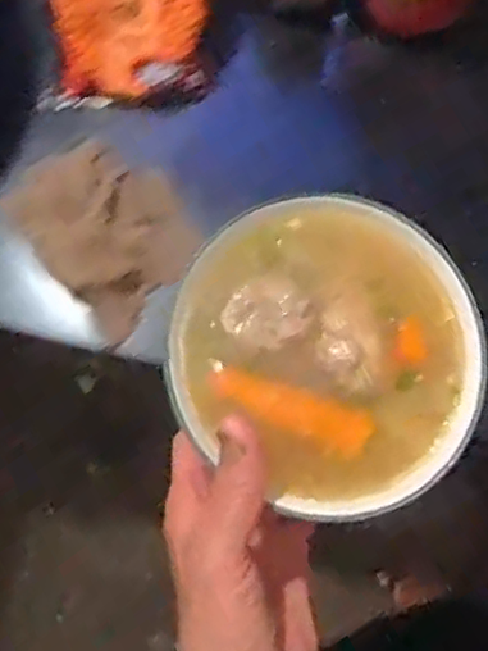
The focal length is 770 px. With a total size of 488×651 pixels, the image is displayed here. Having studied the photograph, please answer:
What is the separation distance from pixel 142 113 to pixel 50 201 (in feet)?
0.558

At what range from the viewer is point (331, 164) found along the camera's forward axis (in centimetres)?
78.4

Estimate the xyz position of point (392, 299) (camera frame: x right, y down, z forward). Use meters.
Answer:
(0.069, -0.014, 0.366)

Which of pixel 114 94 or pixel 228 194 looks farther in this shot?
pixel 228 194

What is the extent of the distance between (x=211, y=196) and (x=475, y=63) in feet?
0.948

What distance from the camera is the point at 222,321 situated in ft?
1.218

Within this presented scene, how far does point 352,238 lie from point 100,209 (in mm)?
328

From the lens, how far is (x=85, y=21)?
630 mm

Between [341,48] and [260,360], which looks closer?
[260,360]

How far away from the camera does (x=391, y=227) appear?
1.199 ft

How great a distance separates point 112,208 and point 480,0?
1.213 feet

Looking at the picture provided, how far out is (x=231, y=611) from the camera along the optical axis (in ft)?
1.104

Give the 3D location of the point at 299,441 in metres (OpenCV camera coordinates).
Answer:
(0.025, 0.052, 0.378)

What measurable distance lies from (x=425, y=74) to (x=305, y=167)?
15.2 centimetres

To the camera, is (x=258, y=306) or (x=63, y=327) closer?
(x=258, y=306)

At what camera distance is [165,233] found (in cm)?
70.3

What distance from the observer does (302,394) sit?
0.367 meters

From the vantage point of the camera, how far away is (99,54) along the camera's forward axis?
0.651 metres

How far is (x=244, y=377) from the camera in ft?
1.204

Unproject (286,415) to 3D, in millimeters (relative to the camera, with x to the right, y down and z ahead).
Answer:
(19, 40, 372)

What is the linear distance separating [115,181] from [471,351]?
1.283 ft

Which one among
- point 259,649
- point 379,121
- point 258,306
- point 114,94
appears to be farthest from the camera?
point 379,121

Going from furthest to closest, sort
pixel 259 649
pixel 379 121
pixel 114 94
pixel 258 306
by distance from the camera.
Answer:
pixel 379 121 → pixel 114 94 → pixel 258 306 → pixel 259 649
